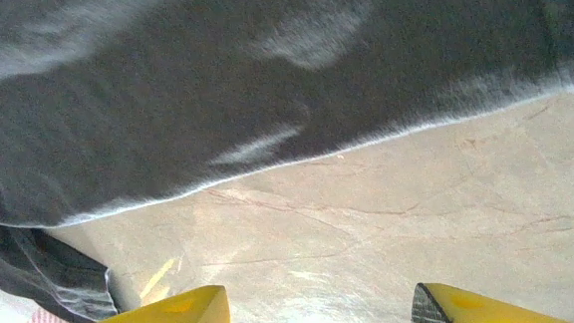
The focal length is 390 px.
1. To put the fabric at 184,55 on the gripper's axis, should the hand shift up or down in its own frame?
Up.
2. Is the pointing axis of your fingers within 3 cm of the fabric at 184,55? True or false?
False.
